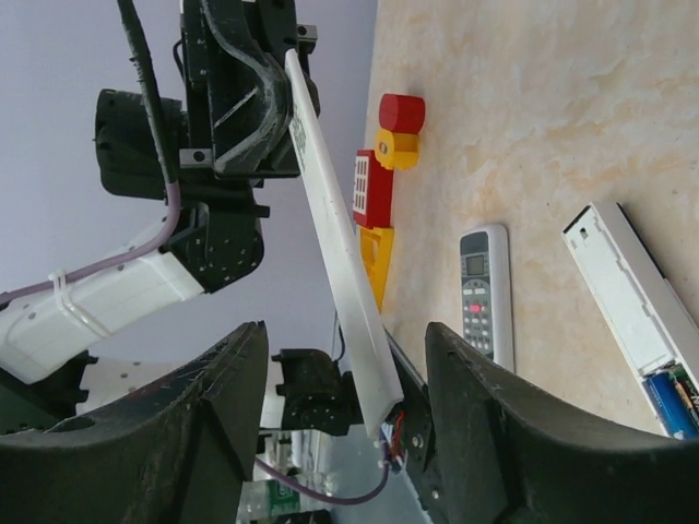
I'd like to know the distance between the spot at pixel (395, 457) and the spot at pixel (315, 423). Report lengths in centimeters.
13 cm
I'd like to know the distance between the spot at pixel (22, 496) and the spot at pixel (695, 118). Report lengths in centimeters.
28 cm
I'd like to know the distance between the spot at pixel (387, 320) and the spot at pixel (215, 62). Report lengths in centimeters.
43 cm
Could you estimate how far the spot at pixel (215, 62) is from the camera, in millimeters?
248 mm
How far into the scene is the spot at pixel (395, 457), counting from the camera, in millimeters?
569 mm
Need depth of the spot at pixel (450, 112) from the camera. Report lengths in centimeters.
46 cm
